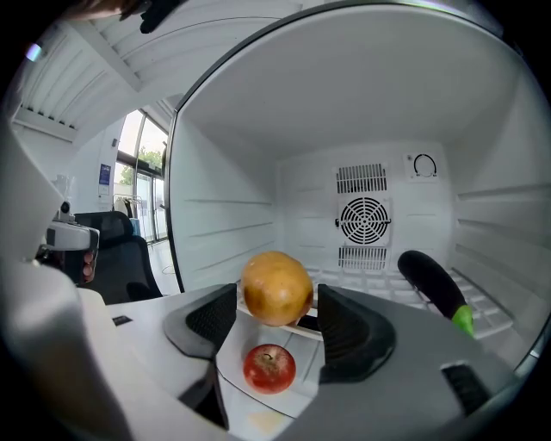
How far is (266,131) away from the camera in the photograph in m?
0.17

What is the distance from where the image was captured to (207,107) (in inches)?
4.18

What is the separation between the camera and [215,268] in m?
0.16

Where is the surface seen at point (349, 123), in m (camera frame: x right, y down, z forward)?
(0.102, -0.137, 0.145)

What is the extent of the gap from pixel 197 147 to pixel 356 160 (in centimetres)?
25.0

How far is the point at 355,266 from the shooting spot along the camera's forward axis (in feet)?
0.71

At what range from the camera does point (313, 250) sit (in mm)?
260

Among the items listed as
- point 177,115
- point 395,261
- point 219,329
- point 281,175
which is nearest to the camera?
point 219,329

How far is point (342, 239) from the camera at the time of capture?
22.8cm

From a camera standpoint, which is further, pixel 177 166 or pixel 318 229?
pixel 318 229

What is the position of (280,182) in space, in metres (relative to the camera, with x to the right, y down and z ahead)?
(0.008, -0.084, 0.280)

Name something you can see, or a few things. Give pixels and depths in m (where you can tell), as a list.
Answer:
- yellow-orange mango-like fruit [275, 288]: 0.082 m
- dark eggplant [430, 281]
- red apple [269, 367]

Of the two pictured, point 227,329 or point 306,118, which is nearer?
point 227,329

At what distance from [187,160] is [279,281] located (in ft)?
0.51

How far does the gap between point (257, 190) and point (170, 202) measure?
14.7 centimetres

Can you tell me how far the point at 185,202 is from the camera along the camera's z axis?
0.13 metres

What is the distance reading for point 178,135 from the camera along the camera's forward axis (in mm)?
111

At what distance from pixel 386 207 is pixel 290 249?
0.21m
